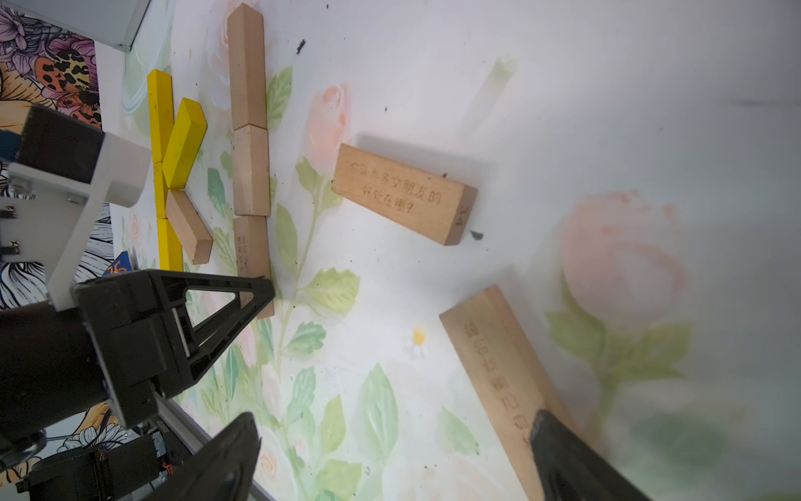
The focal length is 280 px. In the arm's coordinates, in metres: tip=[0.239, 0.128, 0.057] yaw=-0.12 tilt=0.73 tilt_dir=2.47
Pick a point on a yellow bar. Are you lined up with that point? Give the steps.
Yellow bar: pixel (190, 122)
Going straight down, the gripper lands at: (458, 365)
Error right in the image: about -0.266 m
Error up in the image: about 0.153 m
Image right, in the arm's axes = (cos(yaw), sin(yaw)) = (cos(-0.12), sin(-0.12)) = (0.993, -0.120)
Image up, in the arm's axes = (-sin(yaw), cos(yaw)) = (0.120, 0.993)
Move = error right * image right + error up * image up = -0.266 * (0.993, -0.120) + 0.153 * (0.120, 0.993) = (-0.246, 0.184) m
New position = tip + move = (0.239, 0.128) + (-0.246, 0.184) = (-0.007, 0.312) m
Distance to move = sqrt((-0.246)^2 + 0.184^2) = 0.307 m
Lined up (within 0.02 m)? 0.307 >= 0.02, so no
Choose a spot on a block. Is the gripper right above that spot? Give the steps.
Block: pixel (426, 202)
Going straight down, the gripper lands at: (458, 365)
Error right in the image: about -0.011 m
Error up in the image: about 0.071 m
Image right, in the arm's axes = (cos(yaw), sin(yaw)) = (cos(-0.12), sin(-0.12)) = (0.993, -0.120)
Image up, in the arm's axes = (-sin(yaw), cos(yaw)) = (0.120, 0.993)
Move = error right * image right + error up * image up = -0.011 * (0.993, -0.120) + 0.071 * (0.120, 0.993) = (-0.002, 0.072) m
New position = tip + move = (0.239, 0.128) + (-0.002, 0.072) = (0.237, 0.200) m
Distance to move = sqrt((-0.002)^2 + 0.072^2) = 0.072 m
Lined up (within 0.02 m)? 0.072 >= 0.02, so no
